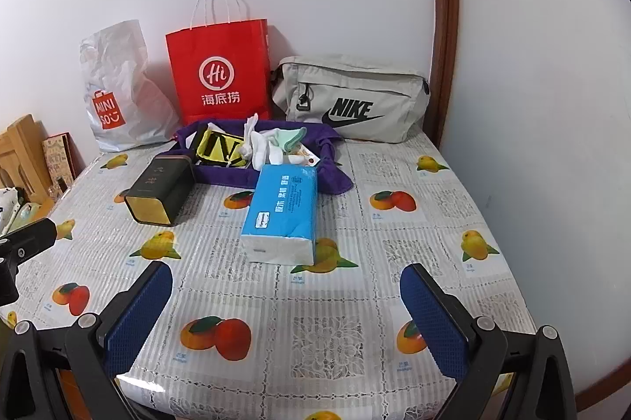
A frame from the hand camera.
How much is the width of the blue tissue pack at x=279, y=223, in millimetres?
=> To fit around the blue tissue pack at x=279, y=223, the fingers should spread 89 millimetres.
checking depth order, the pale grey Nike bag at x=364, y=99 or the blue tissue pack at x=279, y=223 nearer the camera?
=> Measured from the camera, the closer of the pale grey Nike bag at x=364, y=99 and the blue tissue pack at x=279, y=223 is the blue tissue pack.
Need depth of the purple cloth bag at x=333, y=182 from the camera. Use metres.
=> The range from the camera to the purple cloth bag at x=333, y=182 is 0.452 metres.
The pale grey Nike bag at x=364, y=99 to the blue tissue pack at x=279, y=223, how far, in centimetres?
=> The pale grey Nike bag at x=364, y=99 and the blue tissue pack at x=279, y=223 sit about 38.0 centimetres from each other.
